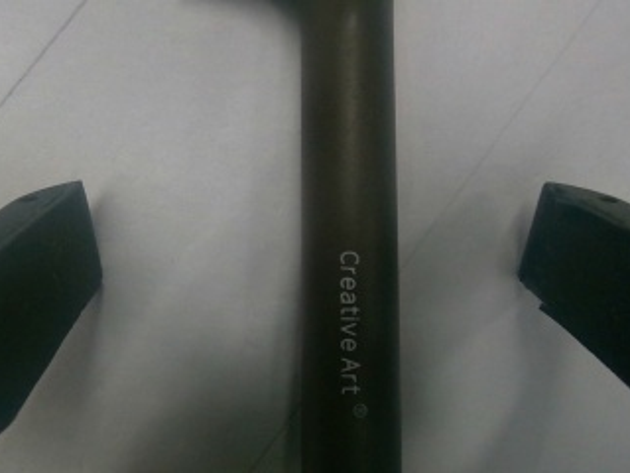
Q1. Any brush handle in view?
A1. Yes.

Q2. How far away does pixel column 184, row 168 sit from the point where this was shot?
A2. 9 centimeters.

